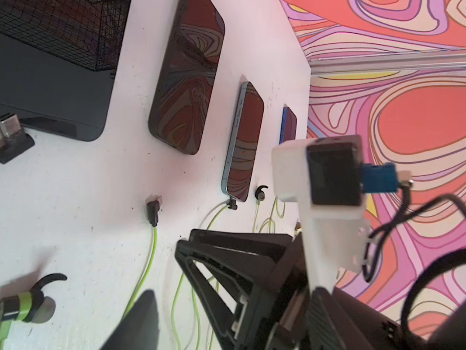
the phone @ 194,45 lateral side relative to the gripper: left
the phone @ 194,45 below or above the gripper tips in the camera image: above
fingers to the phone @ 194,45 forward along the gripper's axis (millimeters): 232
